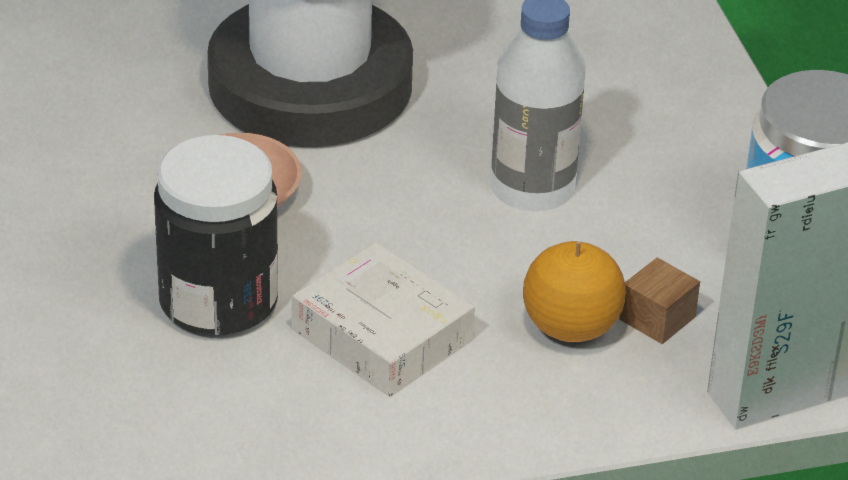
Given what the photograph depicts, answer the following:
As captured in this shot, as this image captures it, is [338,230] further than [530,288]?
Yes

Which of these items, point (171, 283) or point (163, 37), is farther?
point (163, 37)

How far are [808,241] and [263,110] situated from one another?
16.35 inches

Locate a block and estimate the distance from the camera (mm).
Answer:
(660,300), 1517 mm

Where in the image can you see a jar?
[216,235]

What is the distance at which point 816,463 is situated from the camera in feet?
4.896

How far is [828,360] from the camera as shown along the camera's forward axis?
1472 millimetres

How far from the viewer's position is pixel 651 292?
152.3cm

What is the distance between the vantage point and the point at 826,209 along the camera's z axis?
138.8 centimetres

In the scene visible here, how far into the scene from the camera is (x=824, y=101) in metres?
1.524

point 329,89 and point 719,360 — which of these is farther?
point 329,89

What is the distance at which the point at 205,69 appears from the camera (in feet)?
5.680

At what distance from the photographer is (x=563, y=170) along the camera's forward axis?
5.284 ft

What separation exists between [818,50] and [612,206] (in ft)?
4.399

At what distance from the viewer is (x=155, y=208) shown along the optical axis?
1.487 metres

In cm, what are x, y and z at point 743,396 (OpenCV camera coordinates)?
(18.5, 9.0, 146.0)

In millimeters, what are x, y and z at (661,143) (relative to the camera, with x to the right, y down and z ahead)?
(158, -64, 1683)

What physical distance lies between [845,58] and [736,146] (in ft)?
4.135

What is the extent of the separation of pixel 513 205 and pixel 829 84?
221 millimetres
